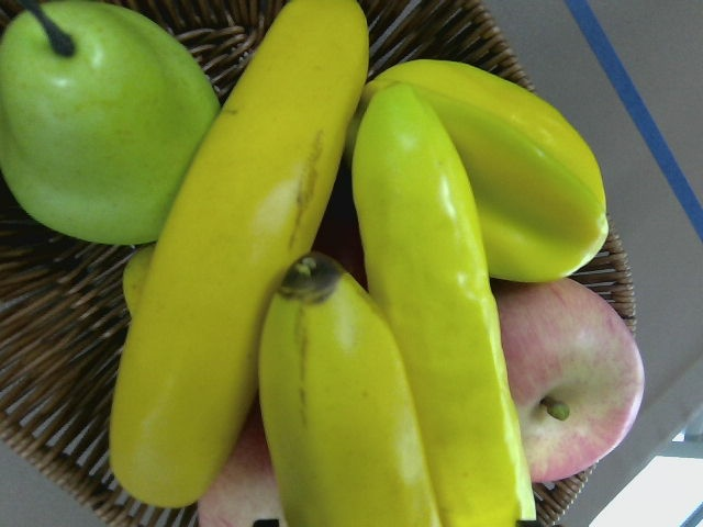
Which sits further from the lens, the point at 183,65 or the point at 45,23? the point at 183,65
At what distance from the camera does the point at 590,159 appear? approx. 17.9 cm
Say the depth of the point at 387,349. approx. 12.8 cm
nearer the camera? the point at 98,304 or the point at 490,478 the point at 490,478
So how far away from us is the point at 170,76 in this picture? approx. 14.6 cm
What is the true 3D distance from the point at 170,76 to the point at 183,65? approx. 1.5 cm
